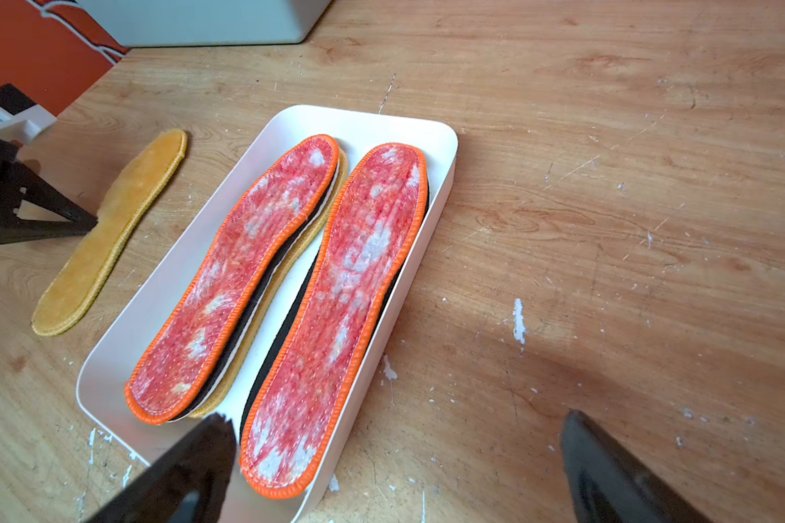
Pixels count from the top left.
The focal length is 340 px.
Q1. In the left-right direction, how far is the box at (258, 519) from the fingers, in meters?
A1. left 0.08

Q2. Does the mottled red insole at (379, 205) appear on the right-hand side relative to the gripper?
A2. Nope.

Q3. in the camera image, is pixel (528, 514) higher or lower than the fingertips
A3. Lower.

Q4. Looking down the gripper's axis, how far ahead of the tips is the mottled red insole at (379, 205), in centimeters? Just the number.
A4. 18

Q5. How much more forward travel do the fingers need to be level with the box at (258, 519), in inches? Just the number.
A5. 2

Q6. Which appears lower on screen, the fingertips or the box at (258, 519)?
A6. The box at (258, 519).

